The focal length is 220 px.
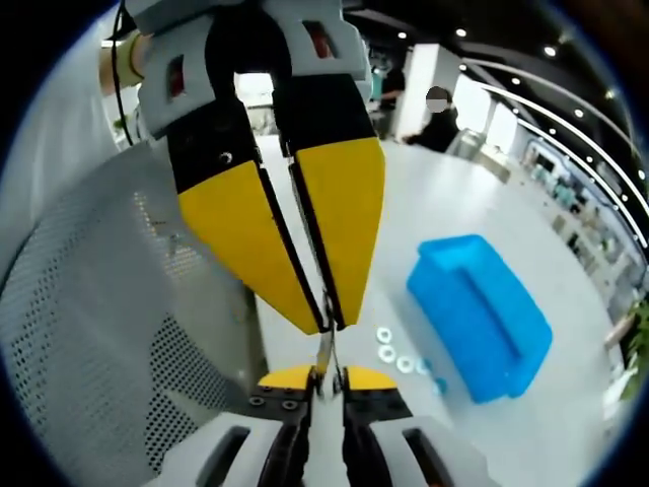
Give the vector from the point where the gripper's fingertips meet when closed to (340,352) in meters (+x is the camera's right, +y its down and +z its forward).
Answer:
(0.007, 0.014, 0.039)

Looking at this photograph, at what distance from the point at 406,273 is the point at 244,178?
8.81 inches

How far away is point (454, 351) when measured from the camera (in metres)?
0.159

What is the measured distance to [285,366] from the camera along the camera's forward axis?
14.9 centimetres

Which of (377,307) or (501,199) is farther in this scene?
(501,199)

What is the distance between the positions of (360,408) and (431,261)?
0.152 metres

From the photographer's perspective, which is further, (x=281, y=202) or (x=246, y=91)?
(x=246, y=91)

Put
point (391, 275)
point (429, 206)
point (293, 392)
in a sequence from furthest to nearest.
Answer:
1. point (429, 206)
2. point (391, 275)
3. point (293, 392)

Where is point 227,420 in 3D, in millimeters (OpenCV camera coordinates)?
(-31, 50, 47)

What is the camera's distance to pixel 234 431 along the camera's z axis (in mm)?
44

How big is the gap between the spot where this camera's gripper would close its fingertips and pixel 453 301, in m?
0.113

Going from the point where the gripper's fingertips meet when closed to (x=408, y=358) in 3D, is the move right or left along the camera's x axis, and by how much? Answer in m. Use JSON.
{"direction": "right", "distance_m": 0.067}

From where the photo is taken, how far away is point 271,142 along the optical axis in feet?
1.730

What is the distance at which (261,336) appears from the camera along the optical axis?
0.168 metres

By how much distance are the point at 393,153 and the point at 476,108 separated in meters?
4.712

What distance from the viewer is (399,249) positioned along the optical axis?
0.265m

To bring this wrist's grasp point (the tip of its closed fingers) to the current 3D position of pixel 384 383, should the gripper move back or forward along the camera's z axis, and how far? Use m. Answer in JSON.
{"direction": "back", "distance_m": 0.045}

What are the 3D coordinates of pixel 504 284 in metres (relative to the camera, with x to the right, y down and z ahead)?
(0.214, 0.029, 0.193)

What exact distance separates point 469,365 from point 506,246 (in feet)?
1.082

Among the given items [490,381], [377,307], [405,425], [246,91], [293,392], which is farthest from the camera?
[246,91]

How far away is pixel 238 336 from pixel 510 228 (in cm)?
60.5

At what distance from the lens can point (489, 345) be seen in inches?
4.83

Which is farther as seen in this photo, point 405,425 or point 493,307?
point 493,307

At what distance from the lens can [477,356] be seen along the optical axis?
0.134 meters

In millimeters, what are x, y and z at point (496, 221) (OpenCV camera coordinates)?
(413, -94, 398)

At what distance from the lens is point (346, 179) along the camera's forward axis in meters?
0.046

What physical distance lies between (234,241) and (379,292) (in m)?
0.186
